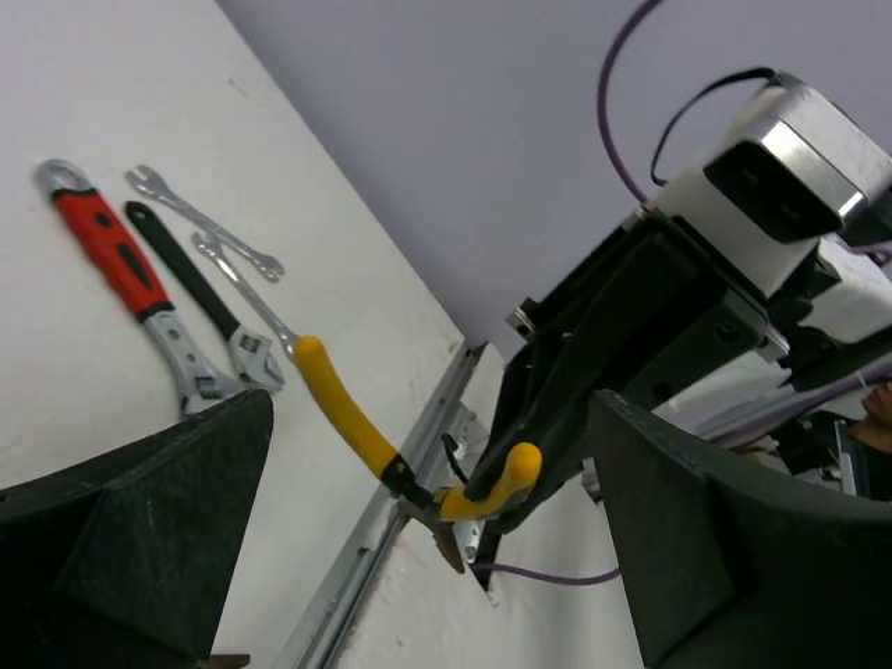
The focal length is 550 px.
During a left-to-right gripper sweep in the camera's view, is the black-handled adjustable wrench at 197,283 reached after or before the gripper's present spot? Before
Would it be a mistake to describe the held pliers at 349,417 as being to the left of the red-handled adjustable wrench at 119,265 in this photo? Yes
Cutting away the image from the top down, is the red-handled adjustable wrench at 119,265 gone before the held pliers at 349,417? Yes
Would the test x < width / 2 evaluate to true for the black-handled adjustable wrench at 197,283? Yes
If the photo is revealed on screen with an upward wipe, which of the held pliers at 349,417 or the black-handled adjustable wrench at 197,283 shows up first? The held pliers
